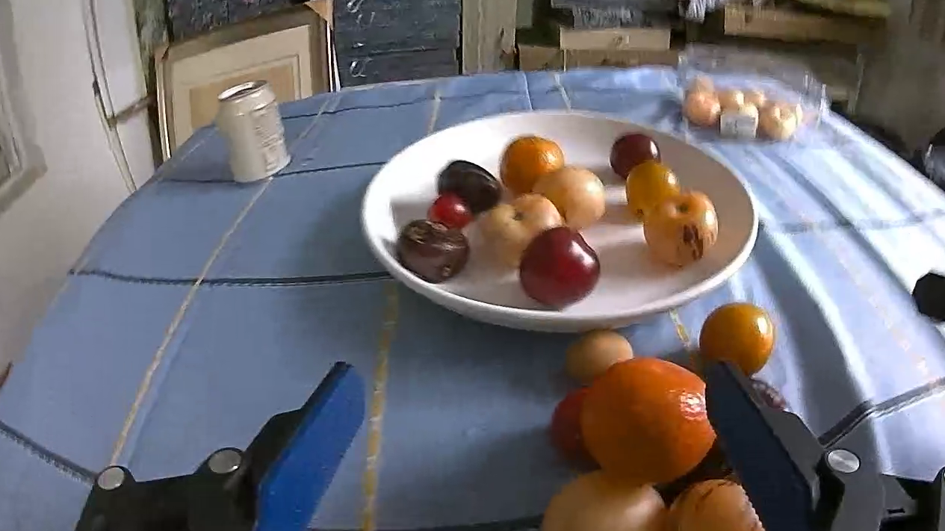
Tapping the white oval dish near 636,289 on its left edge sends it which way, away from the centre or toward the centre of the image?
Away from the centre.

Could the gripper sweep through the whole left half of the photo and hit the part of the white oval dish near 636,289?
No.

Assuming identical actual sizes, which would cover more pixels: the orange near 644,420 or the small red tomato near 449,211?
The orange.

Looking from the camera, should the label 'the small red tomato near 449,211 is on the right of the orange near 644,420' be rejected?
Yes.

In a depth map where nearer surfaces are rendered brighter, which of the orange near 644,420 or the small red tomato near 449,211 would appear darker?
The small red tomato.

